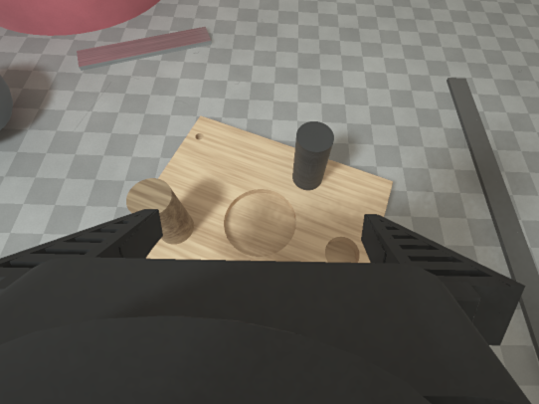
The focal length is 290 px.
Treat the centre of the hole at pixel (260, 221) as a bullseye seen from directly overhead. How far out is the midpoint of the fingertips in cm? 3.0
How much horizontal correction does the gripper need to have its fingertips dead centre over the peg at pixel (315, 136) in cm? 6.9
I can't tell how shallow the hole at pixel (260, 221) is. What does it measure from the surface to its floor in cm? 0.6
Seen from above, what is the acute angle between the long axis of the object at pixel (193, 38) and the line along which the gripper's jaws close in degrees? 22
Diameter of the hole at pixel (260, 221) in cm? 4.7
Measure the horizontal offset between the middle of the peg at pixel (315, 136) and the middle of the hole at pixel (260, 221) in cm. 4.6
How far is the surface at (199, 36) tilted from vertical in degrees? 90
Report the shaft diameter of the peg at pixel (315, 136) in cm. 2.1
